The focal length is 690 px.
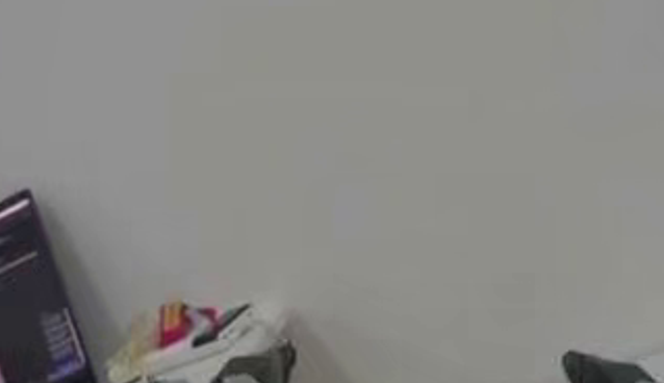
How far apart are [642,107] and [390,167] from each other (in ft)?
0.870

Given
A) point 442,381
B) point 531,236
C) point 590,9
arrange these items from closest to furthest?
point 590,9 < point 531,236 < point 442,381

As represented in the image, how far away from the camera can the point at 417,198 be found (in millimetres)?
734

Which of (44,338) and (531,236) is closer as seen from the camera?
(531,236)

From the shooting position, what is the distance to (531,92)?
2.231ft

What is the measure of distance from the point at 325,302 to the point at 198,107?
0.262 m

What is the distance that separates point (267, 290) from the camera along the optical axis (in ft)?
2.638

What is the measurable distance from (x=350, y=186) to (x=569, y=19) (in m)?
0.285

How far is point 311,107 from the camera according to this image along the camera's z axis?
747 millimetres

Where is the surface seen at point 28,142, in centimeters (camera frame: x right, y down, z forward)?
(-35.8, -5.8, 85.5)

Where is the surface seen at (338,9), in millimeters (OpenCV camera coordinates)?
(8, -190, 719)

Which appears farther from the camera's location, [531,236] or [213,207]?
[213,207]

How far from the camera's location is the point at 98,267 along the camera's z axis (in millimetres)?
860

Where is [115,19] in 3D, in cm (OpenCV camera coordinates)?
(-23.9, -19.1, 79.2)

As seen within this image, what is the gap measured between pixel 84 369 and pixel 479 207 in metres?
0.505

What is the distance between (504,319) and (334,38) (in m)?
0.354

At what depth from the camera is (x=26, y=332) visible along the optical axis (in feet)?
2.836

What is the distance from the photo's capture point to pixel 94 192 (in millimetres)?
843

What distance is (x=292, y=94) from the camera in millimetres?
750

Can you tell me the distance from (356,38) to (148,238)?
343 mm

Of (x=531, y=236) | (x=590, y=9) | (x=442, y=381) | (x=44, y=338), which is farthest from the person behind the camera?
(x=44, y=338)

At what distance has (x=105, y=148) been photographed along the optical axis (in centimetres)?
82.7

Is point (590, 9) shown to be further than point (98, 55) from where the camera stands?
No
